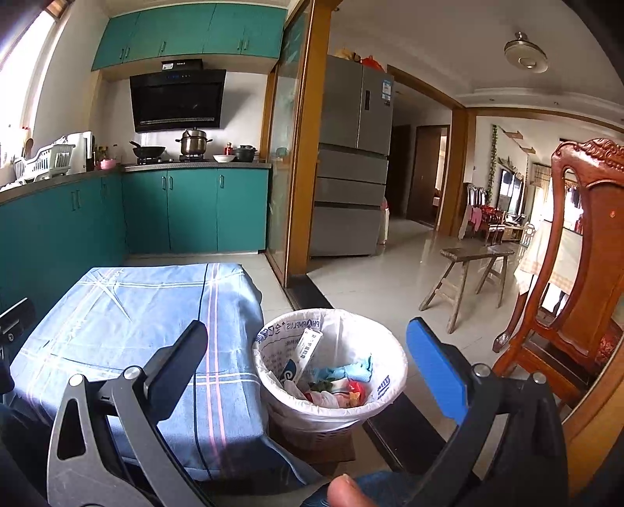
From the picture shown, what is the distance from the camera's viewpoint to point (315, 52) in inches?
45.76

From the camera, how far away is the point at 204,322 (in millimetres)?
422

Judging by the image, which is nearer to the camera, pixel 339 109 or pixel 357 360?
pixel 357 360

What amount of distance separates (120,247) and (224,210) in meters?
0.941

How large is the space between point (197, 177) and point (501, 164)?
5.405 meters

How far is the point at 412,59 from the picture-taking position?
2.141 metres

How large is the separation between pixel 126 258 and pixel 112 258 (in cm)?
28.5

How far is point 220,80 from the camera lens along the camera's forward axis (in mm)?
1544

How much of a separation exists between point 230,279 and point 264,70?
2289 mm

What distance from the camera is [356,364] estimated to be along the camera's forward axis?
1.665 ft

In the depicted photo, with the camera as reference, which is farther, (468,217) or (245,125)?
(468,217)

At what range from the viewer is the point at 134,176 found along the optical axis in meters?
1.463

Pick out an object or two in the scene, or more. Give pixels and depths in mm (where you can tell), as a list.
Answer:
- wooden stool [476, 253]: 1199 mm
- carved wooden chair [577, 254]
- white-bagged trash bin [273, 345]: 456 mm
- grey fridge [351, 176]: 1947 mm

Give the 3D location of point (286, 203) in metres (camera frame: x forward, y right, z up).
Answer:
(1.528, -0.147, 0.318)

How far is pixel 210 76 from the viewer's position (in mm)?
1489

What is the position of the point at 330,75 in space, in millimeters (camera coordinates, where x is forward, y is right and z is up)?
(1561, 176, 1440)

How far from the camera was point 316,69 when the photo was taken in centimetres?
121.9

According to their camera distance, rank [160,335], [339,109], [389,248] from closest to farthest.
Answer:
[160,335] < [339,109] < [389,248]
